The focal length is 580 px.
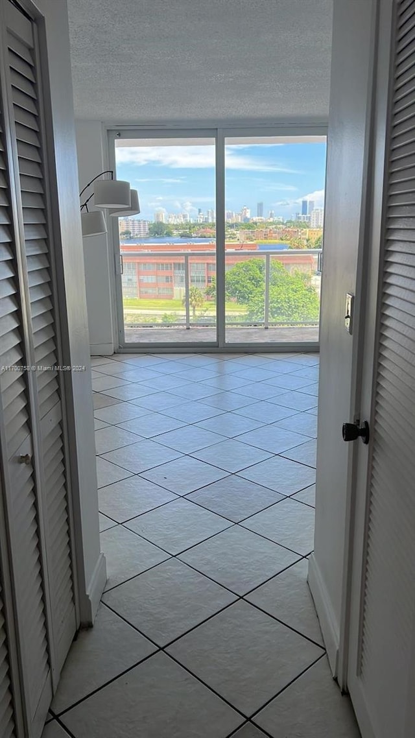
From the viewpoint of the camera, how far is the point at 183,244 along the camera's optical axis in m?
6.23

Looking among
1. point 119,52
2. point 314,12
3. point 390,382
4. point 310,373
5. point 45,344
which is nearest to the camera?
point 390,382

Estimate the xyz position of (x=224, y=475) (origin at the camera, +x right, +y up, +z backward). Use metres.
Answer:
(0.09, -0.58, -3.21)

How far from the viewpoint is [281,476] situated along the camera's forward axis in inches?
125

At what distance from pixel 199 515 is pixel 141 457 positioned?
808mm

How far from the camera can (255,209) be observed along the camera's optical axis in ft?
20.0

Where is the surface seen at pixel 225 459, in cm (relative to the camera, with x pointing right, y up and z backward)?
(11, -53, -342)

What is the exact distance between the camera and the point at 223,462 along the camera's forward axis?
3375mm

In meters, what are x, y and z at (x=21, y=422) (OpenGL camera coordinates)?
(-0.44, -0.13, -1.39)

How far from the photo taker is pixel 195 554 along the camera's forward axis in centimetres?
244

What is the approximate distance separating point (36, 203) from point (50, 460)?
0.72 metres

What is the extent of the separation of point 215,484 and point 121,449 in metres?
0.77

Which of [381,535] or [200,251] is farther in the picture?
[200,251]

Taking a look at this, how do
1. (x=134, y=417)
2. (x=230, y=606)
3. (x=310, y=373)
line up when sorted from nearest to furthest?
(x=230, y=606), (x=134, y=417), (x=310, y=373)

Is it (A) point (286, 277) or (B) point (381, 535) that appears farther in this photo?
(A) point (286, 277)

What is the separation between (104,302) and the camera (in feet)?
19.9

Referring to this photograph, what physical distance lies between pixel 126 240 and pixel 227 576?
455 centimetres

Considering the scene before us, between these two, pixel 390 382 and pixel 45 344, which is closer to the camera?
pixel 390 382

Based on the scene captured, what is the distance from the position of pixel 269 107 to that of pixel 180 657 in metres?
4.53

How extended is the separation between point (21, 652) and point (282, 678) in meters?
0.84

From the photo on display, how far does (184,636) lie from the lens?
196 centimetres

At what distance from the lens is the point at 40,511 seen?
1.54m

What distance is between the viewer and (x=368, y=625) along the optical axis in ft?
4.70
